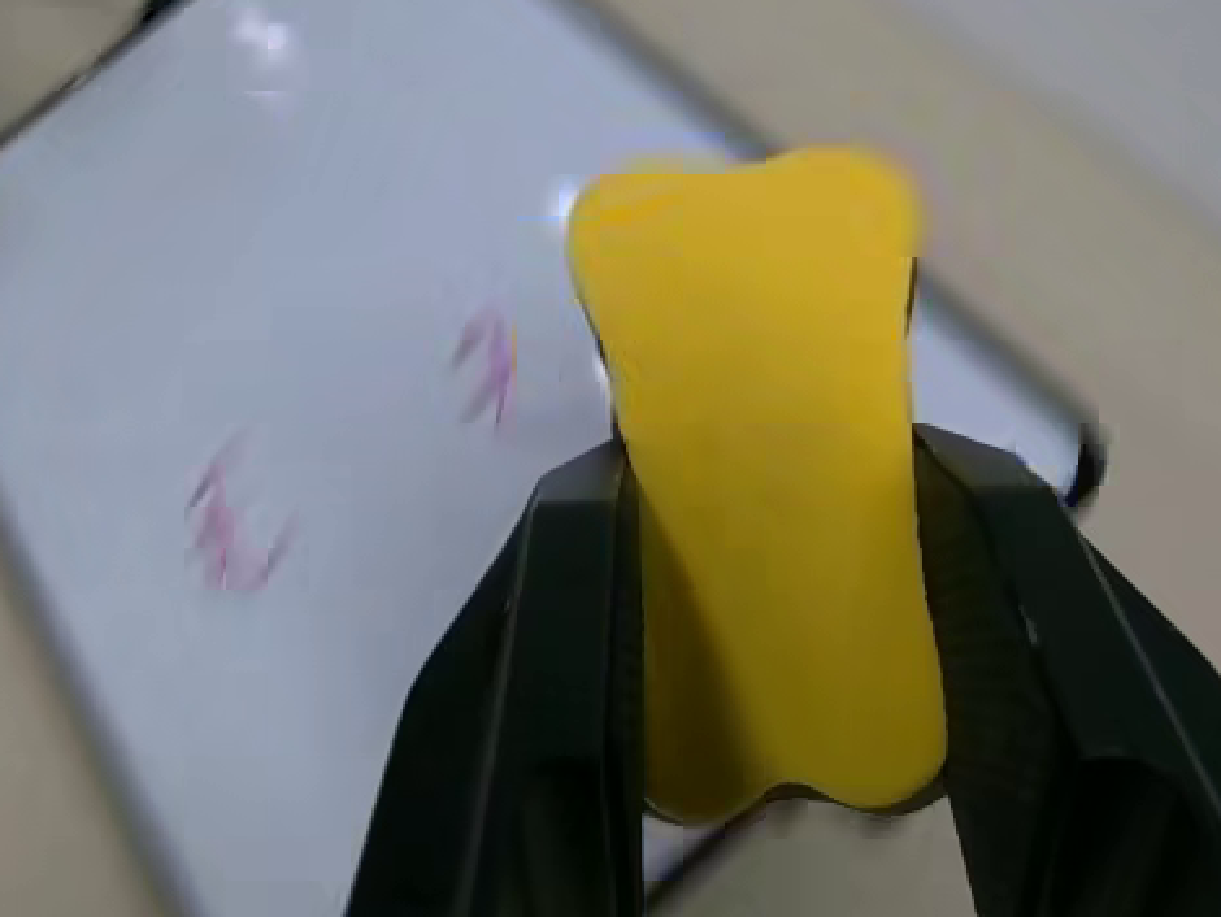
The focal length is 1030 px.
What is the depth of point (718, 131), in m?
0.243
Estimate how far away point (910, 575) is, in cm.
9.0
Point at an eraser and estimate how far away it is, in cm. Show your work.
Location: (757, 461)
Edge pixels: (739, 168), (784, 795)
Size in pixels = √((784 − 739)² + (795 − 168)²) = 629 px
True size ≈ 5.8 cm
Distance = focal length × true size / size in pixels = 1030 × 5.8 / 629 = 9.5 cm
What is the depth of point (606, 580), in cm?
7.3
